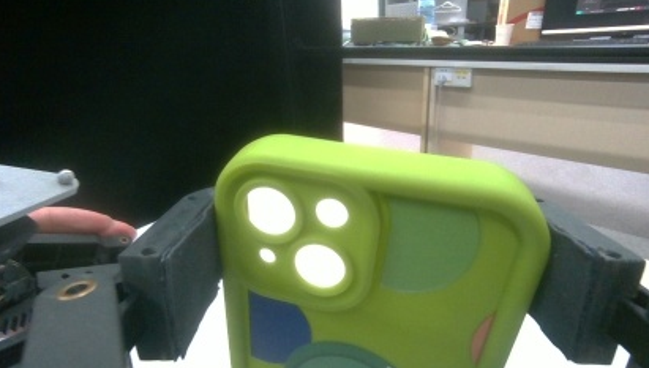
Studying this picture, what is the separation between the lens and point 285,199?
8.2 centimetres

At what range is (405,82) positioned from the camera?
1.71 metres

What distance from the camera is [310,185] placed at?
0.08 m

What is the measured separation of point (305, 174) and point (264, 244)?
0.02 metres

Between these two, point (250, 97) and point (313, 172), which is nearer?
point (313, 172)

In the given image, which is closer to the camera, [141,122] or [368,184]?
[368,184]

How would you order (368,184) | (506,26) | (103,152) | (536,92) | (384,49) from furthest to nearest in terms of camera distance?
(506,26)
(536,92)
(384,49)
(103,152)
(368,184)

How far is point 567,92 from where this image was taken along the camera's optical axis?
129.9 centimetres

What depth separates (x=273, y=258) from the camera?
0.09 metres

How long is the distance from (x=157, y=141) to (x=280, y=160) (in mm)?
1174

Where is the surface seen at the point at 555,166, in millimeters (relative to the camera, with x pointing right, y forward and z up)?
(1427, 2100, 107)

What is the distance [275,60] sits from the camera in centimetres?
146.2

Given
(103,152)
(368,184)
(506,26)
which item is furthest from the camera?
(506,26)

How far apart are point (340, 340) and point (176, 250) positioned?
49 millimetres

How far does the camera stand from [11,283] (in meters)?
0.15

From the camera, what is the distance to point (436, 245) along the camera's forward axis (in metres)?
0.08

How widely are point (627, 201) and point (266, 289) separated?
2.21m

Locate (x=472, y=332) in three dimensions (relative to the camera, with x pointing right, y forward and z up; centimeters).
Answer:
(3.6, 8.3, -3.6)

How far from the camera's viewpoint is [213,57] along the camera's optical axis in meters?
1.28

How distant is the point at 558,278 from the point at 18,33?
1.09m

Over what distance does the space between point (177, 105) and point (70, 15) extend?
37.1 centimetres

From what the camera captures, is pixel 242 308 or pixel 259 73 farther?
pixel 259 73

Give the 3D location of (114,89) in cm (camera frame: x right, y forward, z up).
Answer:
(-60.1, 97.7, 27.1)
